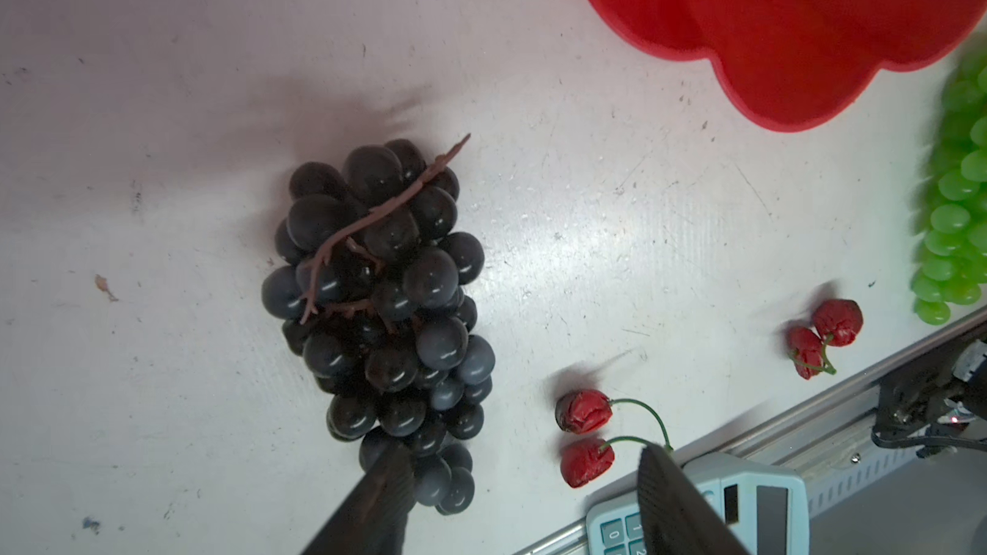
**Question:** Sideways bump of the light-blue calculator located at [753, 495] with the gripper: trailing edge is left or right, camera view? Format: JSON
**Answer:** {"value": "left"}

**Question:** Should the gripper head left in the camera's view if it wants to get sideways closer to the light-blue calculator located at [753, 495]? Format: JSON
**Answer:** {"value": "no"}

